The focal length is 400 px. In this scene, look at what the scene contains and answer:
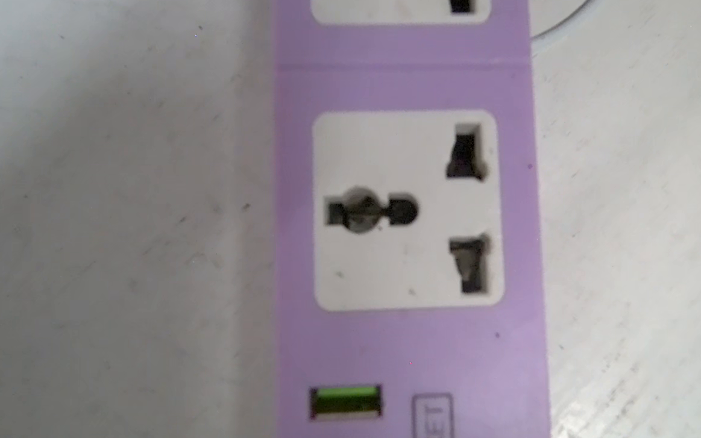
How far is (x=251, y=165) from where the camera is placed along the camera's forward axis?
10.9 centimetres

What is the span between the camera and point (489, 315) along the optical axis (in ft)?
0.21

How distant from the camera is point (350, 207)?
75 millimetres

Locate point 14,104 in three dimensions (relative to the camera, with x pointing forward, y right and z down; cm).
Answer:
(11.8, -8.0, -2.5)

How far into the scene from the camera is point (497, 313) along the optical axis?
0.07 m

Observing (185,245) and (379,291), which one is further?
(185,245)

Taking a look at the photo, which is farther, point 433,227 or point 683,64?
point 683,64

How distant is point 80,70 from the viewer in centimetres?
11.8

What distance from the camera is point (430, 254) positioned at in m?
0.07

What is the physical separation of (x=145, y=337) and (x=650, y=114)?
0.14 m

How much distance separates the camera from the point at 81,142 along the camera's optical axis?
0.11 metres

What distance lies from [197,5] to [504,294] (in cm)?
10.3

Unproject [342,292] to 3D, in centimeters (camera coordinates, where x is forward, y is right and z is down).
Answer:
(6.9, -0.1, 1.2)

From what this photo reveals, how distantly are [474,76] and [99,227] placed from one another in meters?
0.09

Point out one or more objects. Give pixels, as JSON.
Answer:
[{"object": "purple power strip", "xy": [402, 353]}]

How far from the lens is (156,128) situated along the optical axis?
113mm

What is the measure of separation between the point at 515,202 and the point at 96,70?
10.7cm
